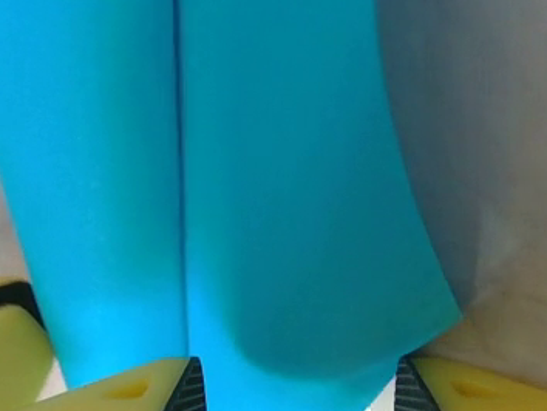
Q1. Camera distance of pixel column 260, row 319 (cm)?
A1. 10.0

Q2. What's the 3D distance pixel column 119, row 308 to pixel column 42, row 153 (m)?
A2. 0.035

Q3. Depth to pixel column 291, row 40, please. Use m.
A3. 0.071

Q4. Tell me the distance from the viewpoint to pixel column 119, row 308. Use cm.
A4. 12.3

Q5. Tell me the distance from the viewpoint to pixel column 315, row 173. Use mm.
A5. 81

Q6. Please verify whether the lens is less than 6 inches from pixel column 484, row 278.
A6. Yes.

